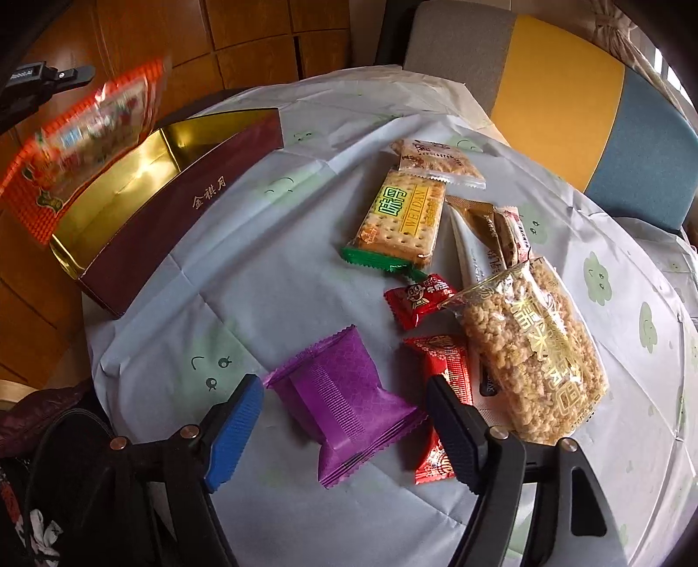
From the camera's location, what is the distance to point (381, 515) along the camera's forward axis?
0.331ft

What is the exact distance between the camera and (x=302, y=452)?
0.392 ft

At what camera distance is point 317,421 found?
10.2cm

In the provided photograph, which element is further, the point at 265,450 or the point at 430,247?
the point at 430,247

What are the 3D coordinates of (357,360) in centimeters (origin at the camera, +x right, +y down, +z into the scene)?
(0.7, 2.6, 12.0)

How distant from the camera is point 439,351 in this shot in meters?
0.130

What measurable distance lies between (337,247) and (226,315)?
8.7cm

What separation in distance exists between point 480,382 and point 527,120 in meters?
0.865

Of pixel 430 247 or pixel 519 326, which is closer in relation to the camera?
pixel 519 326

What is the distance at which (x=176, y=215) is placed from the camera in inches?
7.32

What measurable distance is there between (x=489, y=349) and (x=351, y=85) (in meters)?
0.561

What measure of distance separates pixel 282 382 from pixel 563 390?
0.149m

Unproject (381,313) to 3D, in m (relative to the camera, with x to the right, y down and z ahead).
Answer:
(0.022, 0.005, 0.158)

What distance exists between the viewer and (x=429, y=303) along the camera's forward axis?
0.478 ft

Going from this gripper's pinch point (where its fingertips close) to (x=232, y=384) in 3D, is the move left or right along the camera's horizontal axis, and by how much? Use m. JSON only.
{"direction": "left", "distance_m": 0.063}

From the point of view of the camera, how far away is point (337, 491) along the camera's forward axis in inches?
4.28

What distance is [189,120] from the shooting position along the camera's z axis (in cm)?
29.2

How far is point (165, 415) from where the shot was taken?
126mm

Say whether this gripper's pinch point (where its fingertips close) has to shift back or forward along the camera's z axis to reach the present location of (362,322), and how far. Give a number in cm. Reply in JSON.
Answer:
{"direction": "forward", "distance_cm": 2.6}

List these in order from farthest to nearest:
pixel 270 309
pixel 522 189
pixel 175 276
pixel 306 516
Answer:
1. pixel 522 189
2. pixel 175 276
3. pixel 270 309
4. pixel 306 516

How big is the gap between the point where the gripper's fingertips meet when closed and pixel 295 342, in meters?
0.038

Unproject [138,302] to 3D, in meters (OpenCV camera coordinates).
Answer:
(-0.166, -0.002, 0.171)

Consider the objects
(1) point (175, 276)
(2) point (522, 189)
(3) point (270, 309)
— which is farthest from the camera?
(2) point (522, 189)

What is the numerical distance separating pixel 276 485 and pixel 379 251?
0.489ft

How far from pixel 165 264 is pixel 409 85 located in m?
0.547

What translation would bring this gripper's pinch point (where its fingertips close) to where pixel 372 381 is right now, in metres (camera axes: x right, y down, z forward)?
(0.012, -0.003, -0.017)

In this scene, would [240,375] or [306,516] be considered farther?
[240,375]
